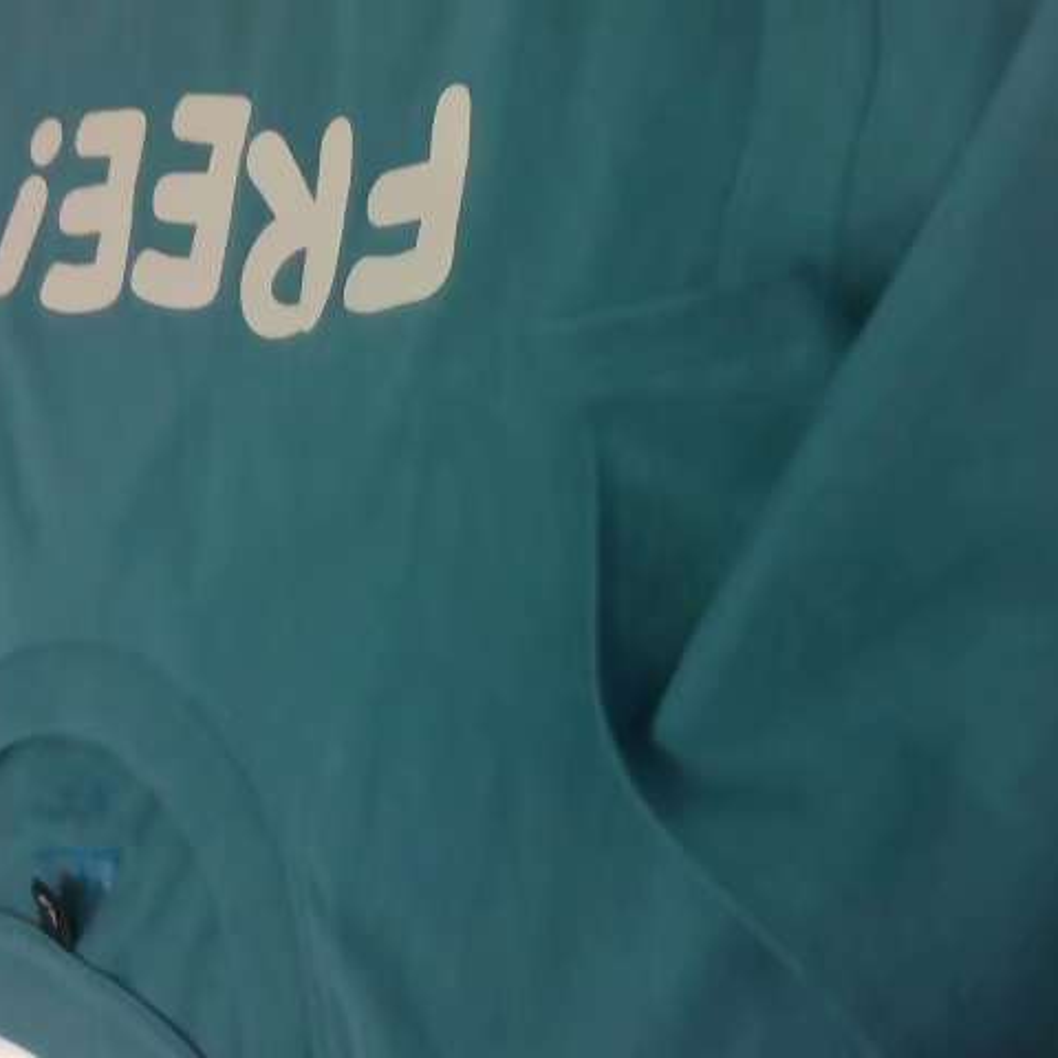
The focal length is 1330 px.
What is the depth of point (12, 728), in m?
0.353
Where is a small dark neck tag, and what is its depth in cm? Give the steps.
Pixel: (54, 915)
Edges: (47, 886), (62, 946)
Size in the image = sqrt((62 - 47)**2 + (946 - 886)**2) = 62 px
True size ~ 1.5 cm
Depth = focal length * true size / size in the image = 1330 * 1.5 / 62 = 32.2 cm
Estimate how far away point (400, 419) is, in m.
0.287
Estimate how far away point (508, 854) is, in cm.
25.6
